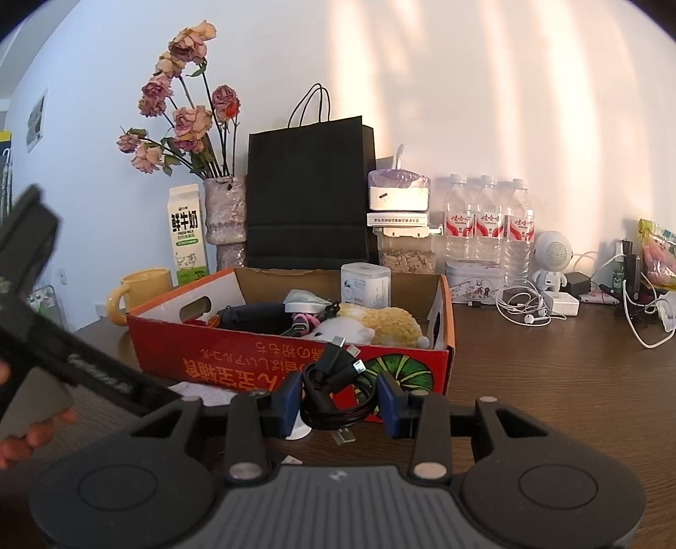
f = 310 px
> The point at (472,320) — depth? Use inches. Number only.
17.5
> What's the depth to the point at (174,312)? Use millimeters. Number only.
367
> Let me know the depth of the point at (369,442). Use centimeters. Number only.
22.1
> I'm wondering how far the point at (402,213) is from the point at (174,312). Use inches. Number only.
14.7
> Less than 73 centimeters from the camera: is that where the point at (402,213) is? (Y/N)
Y
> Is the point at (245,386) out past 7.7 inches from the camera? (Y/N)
Y
